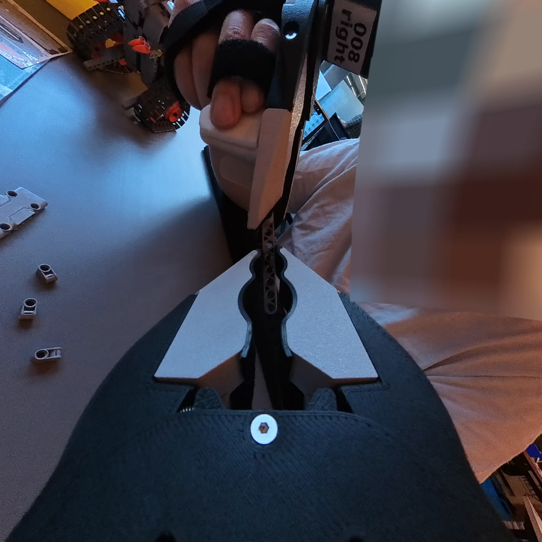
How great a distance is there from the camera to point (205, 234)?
37.6 centimetres

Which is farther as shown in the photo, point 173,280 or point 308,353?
point 173,280

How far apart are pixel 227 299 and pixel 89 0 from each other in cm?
58.3

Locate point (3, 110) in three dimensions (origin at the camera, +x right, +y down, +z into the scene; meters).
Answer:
(-0.271, -0.163, 0.231)

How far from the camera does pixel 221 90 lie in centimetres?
12.8

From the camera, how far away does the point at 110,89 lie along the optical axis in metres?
0.37

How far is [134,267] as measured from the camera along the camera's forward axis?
255 millimetres

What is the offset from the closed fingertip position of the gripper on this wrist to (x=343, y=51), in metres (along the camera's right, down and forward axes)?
(0.056, -0.153, 0.020)

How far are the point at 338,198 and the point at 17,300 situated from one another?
37.6 cm

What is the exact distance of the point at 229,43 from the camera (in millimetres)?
125

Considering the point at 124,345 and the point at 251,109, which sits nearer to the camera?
the point at 251,109

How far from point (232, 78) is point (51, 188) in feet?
0.74

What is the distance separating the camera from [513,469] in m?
2.76

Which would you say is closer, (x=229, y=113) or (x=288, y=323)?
(x=288, y=323)

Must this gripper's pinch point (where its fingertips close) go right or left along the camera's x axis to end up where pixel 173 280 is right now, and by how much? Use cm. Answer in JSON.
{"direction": "left", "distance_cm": 12.2}

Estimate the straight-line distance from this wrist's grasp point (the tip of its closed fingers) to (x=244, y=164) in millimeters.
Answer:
74

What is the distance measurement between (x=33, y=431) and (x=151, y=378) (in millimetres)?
165

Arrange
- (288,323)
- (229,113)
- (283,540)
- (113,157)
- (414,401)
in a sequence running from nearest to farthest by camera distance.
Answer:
(283,540) → (414,401) → (288,323) → (229,113) → (113,157)

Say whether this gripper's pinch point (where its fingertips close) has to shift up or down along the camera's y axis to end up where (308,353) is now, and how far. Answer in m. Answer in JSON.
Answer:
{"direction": "down", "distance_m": 0.040}

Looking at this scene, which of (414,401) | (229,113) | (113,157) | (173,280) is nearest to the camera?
(414,401)

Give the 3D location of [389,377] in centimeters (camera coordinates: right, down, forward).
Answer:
(3.3, 3.0, 6.4)

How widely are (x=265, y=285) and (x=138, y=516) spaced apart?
4.28 inches

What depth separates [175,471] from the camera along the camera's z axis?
0.145 feet

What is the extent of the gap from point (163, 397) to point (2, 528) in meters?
0.17

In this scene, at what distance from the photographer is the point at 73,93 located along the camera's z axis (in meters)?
0.31

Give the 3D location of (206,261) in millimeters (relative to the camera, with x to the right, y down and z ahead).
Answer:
(-98, -14, 347)

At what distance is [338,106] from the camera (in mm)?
4820
